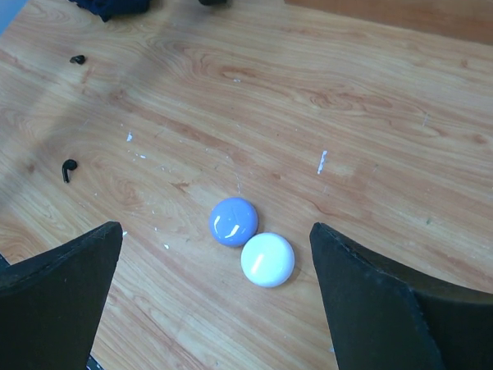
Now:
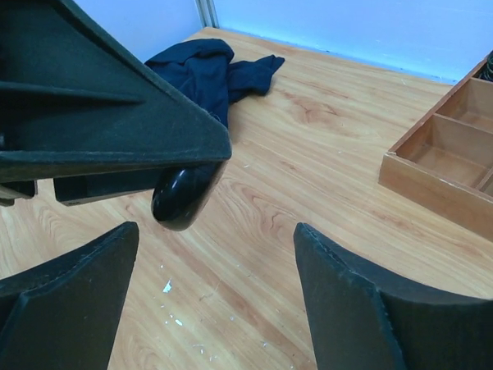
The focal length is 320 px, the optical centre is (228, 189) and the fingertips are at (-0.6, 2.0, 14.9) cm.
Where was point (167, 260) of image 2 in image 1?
[125, 119]
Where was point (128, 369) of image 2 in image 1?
[114, 197]
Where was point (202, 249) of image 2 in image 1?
[149, 102]
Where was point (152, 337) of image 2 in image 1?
[126, 172]
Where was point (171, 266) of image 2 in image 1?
[129, 121]
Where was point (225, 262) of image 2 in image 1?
[169, 105]
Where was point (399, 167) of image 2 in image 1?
out of view
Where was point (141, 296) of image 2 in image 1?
[112, 150]
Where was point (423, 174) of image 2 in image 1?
out of view
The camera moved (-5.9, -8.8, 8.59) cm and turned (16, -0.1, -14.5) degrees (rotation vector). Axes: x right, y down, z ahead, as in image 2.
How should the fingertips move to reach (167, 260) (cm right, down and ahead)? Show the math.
In image 1: (125, 119)
Lens distortion: small
Corrected for the turn = (125, 119) rotated by (-16, 0.1, 14.5) degrees = (138, 186)
Parallax in y = 186 − 260 = -74 px
Pixels from centre = 186 − 189 = -3 px
Depth = (focal length × move down − pixels from centre × move ahead) ÷ parallax = (320 × (-8.8) − (-3) × 8.59) ÷ (-74) = (-2816 − (-25.77)) ÷ (-74) = -2790.23 ÷ (-74) = 37.7 cm
Right of the camera = (x − centre x) × depth ÷ focal length = (167 − 228) × 37.7 ÷ 320 = -7.2 cm
Down from the camera = (y − centre y) × depth ÷ focal length = (260 − 189) × 37.7 ÷ 320 = 8.4 cm
From the fingertips = (right, down, depth) − fingertips = (-7.2, 8.4, 37.7) − (-0.6, 2.0, 14.9) = (-6.6, 6.4, 22.8) cm
Between the fingers? no
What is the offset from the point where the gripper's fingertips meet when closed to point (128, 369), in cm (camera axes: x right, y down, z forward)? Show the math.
In image 1: (114, 197)
Lens distortion: small
Corrected for the turn = (114, 197) rotated by (-16, 0.1, 14.5) degrees = (101, 258)
Parallax in y = 258 − 369 = -111 px
Pixels from centre = 258 − 189 = 69 px
Depth = (focal length × move down − pixels from centre × move ahead) ÷ parallax = (320 × (-8.8) − 69 × 8.59) ÷ (-111) = (-2816 − 592.71) ÷ (-111) = -3408.71 ÷ (-111) = 30.7 cm
Right of the camera ≈ -9.8 cm
Down from the camera ≈ 17.5 cm
From the fingertips = (right, down, depth) − fingertips = (-9.8, 17.5, 30.7) − (-0.6, 2.0, 14.9) = (-9.2, 15.5, 15.8) cm
Between the fingers? no
